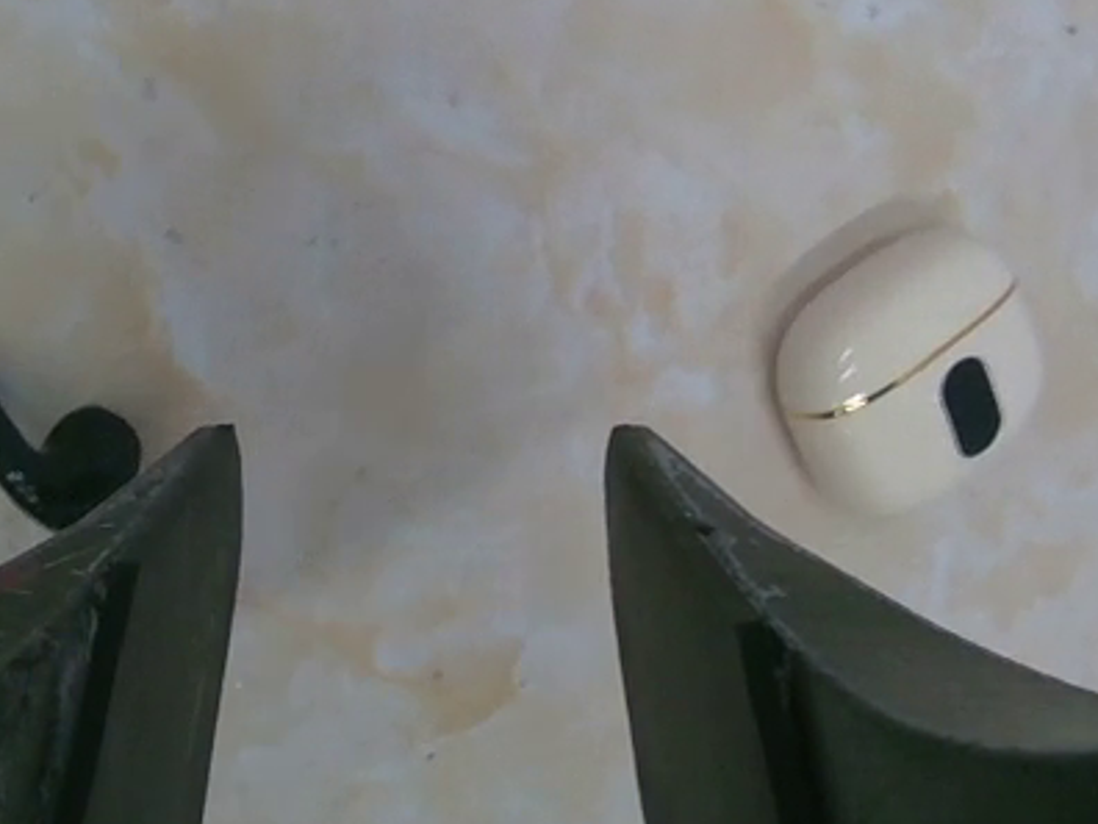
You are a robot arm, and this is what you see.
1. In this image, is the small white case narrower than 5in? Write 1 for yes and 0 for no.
1
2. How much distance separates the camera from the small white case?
About 8.3in from the camera.
